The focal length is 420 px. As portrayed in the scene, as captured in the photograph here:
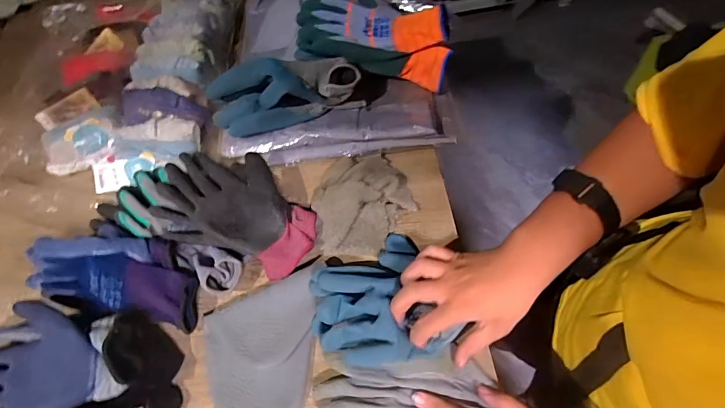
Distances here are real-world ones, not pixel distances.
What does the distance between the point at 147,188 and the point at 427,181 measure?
37.3 centimetres

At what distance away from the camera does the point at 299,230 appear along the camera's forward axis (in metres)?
0.51

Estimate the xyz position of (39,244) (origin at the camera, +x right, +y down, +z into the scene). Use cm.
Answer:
(-39.5, 5.0, 50.9)

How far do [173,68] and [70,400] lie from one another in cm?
48.3

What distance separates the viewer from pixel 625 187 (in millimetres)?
410

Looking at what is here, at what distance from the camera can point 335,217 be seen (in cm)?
52.4

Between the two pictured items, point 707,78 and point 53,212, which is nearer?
point 707,78

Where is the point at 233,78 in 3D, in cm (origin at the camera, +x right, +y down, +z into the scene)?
(-17.5, -17.0, 56.3)

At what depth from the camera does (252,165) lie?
1.771 ft

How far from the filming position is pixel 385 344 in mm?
420

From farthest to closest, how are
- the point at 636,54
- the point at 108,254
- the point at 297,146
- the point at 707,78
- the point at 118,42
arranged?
the point at 636,54
the point at 118,42
the point at 297,146
the point at 108,254
the point at 707,78

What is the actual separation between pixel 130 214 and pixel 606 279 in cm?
59.3

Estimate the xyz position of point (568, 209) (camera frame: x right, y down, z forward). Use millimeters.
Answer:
(202, 5, 409)

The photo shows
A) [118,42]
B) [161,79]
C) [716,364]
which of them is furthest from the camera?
[118,42]

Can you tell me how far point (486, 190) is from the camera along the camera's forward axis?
1.61m

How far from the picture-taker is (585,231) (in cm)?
39.6

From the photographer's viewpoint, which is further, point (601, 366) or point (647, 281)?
point (601, 366)

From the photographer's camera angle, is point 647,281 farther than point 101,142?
No

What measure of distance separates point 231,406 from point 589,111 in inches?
77.62

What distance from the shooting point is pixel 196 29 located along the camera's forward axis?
2.270 ft

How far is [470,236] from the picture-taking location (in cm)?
153.2

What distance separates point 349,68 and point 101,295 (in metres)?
0.41

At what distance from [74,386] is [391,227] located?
384mm
